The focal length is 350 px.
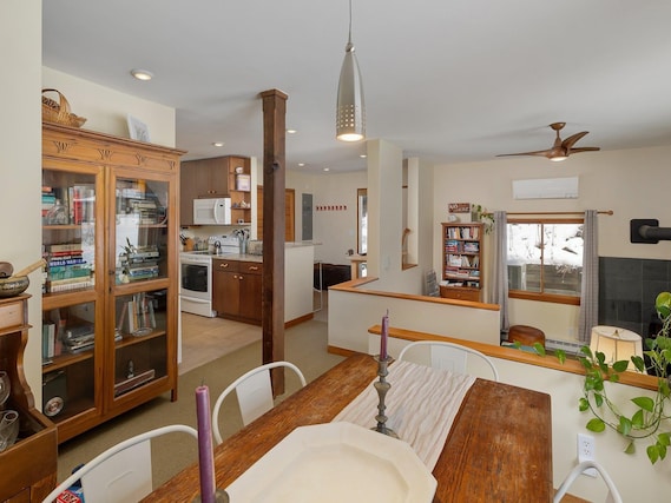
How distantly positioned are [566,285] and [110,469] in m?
6.08

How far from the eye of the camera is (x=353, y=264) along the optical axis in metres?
4.94

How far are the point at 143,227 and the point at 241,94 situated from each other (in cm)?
129

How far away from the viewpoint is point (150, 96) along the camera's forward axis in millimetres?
2825

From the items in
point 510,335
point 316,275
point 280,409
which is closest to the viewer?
point 280,409

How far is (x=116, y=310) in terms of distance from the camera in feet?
8.16

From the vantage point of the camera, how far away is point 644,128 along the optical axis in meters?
3.75

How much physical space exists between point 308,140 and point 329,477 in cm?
392

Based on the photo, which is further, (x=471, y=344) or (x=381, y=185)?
(x=381, y=185)

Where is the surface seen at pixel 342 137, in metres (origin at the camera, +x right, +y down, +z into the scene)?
(0.03, -0.43, 1.31)

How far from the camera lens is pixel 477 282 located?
19.1ft

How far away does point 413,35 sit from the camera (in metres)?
1.90

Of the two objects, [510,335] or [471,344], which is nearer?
[471,344]

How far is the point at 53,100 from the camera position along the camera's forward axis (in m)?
2.32

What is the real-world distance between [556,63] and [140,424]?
3.73 metres

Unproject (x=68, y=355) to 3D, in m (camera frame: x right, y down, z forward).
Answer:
(-1.70, 0.66, 2.26)

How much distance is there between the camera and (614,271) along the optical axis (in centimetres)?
496

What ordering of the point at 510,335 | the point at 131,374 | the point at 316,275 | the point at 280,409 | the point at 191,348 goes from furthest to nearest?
the point at 316,275 → the point at 510,335 → the point at 191,348 → the point at 131,374 → the point at 280,409

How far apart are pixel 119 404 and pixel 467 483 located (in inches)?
95.3

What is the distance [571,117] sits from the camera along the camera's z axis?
334 cm

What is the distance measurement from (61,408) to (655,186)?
6761mm

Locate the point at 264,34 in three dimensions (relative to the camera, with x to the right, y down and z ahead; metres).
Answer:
(-0.38, -1.18, 1.91)

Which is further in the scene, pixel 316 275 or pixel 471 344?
pixel 316 275
